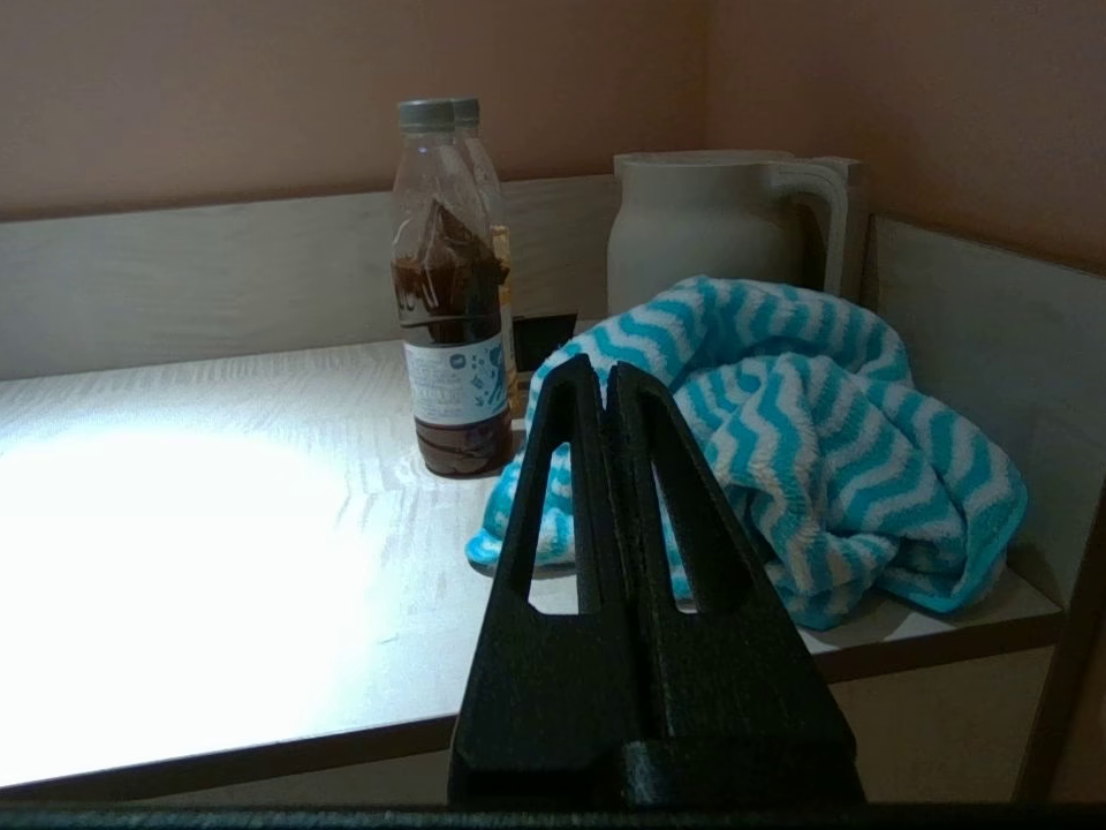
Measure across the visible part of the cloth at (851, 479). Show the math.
Physical size ~ 21.6 cm
Opposite edges: (625, 312), (992, 583)
Apparent size = sqrt((992 - 625)**2 + (583 - 312)**2) = 456 px
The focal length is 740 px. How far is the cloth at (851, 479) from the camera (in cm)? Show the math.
Depth = focal length * physical size / apparent size = 740 * 21.6 / 456 = 35.1 cm
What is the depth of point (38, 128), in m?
0.672
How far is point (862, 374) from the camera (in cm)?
40.1
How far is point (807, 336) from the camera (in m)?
0.399
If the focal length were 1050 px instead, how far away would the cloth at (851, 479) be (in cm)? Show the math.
Depth = focal length * physical size / apparent size = 1050 * 21.6 / 456 = 49.7 cm
